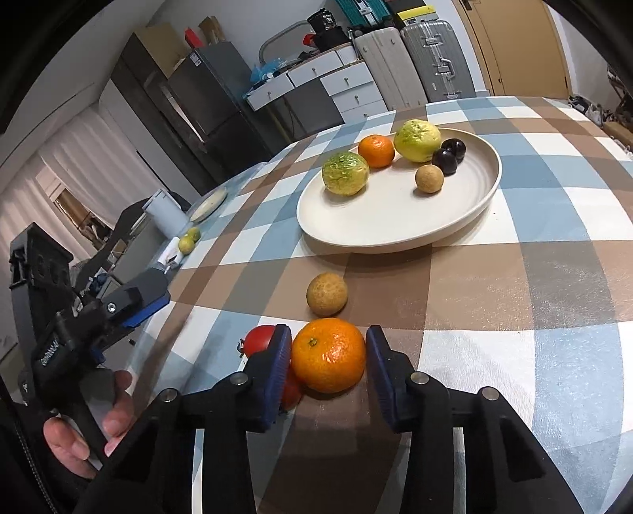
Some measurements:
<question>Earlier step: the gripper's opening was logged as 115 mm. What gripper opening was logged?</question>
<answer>115 mm</answer>
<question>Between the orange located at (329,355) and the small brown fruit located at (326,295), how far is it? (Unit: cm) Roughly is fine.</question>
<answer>Best guess: 5cm.</answer>
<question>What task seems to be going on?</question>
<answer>Picking up an orange fruit</answer>
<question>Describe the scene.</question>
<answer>A hand-held black gripper has its jaws around an orange fruit on a table with a blue, brown and white checked covering. Beyond it is a white plate holding green, orange, brown and dark round items. In the background are a dark fridge, a white desk with drawers, suitcases and a door.</answer>
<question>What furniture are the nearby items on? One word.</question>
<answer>Table</answer>
